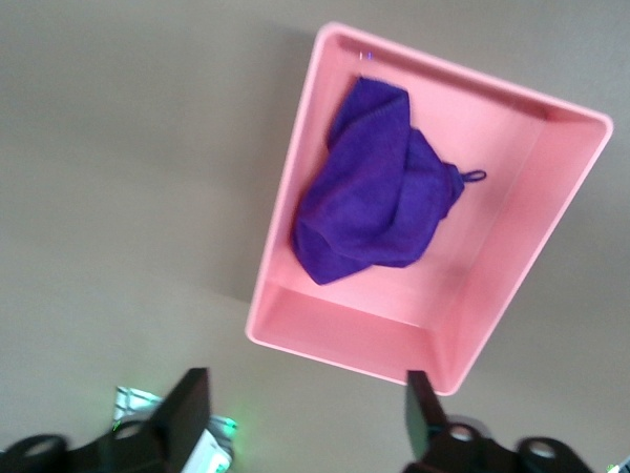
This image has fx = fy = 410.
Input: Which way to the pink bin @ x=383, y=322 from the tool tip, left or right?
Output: Right
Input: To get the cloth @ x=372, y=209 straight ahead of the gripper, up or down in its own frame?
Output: Up
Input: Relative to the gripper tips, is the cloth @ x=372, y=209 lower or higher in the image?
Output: Higher
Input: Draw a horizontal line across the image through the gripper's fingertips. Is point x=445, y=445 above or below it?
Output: Below
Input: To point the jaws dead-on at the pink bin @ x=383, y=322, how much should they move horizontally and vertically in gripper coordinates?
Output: 2.9 inches to the right and 3.6 inches down
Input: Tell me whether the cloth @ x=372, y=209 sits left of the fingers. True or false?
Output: False
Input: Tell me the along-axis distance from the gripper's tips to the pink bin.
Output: 14.0 inches
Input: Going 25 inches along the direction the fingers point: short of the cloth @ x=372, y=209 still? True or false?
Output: False
